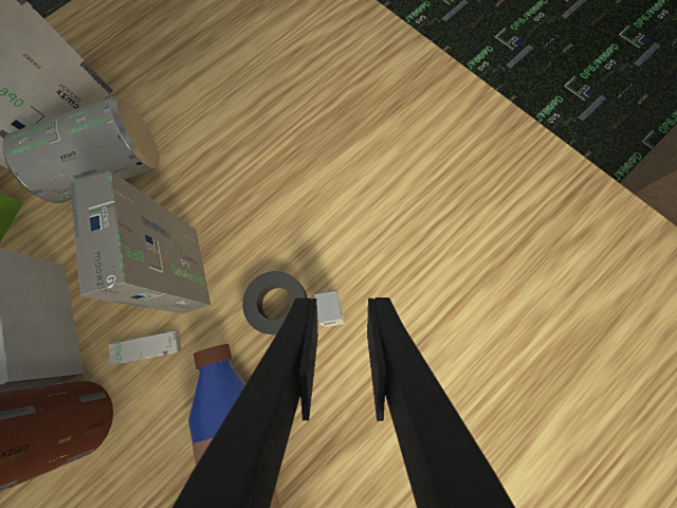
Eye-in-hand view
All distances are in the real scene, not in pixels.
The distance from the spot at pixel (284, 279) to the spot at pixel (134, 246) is 126 mm.
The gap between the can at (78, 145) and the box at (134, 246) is 68 mm.
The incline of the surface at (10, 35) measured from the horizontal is 90 deg.
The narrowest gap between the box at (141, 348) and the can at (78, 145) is 155 mm.
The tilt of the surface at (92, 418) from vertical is 0 deg.
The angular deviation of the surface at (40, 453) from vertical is 0 deg.
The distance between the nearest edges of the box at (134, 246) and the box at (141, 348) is 16 mm.
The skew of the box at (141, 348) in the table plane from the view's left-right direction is 11 deg.
